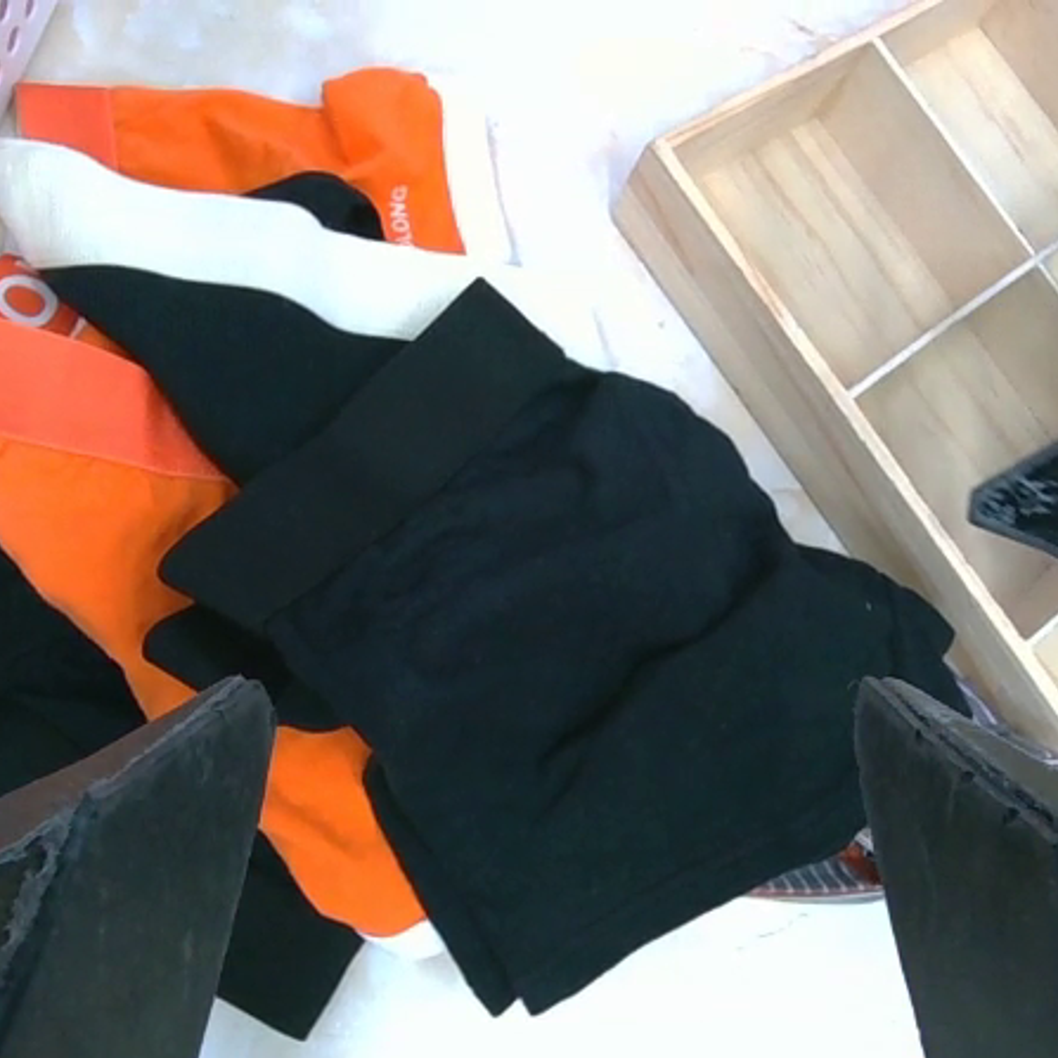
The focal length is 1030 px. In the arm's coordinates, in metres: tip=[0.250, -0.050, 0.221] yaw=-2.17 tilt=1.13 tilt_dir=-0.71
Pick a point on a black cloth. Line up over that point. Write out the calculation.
Black cloth: at (495, 545)
Where the gripper would land: (441, 759)
Gap right in the image ≈ 0.012 m
Gap up in the image ≈ 0.058 m
Image right, in the arm's axes = (cos(yaw), sin(yaw)) = (cos(-2.17), sin(-2.17)) = (-0.564, -0.826)
Image up, in the arm's axes = (-sin(yaw), cos(yaw)) = (0.826, -0.564)
Move = gap right × image right + gap up × image up = 0.012 × (-0.564, -0.826) + 0.058 × (0.826, -0.564) = (0.041, -0.043) m
Target = tip + move = (0.250, -0.050) + (0.041, -0.043) = (0.291, -0.093) m
Length of the move = √(0.041² + (-0.043)²) = 0.059 m
Already lined up (within 0.02 m)? 0.059 ≥ 0.02, so no
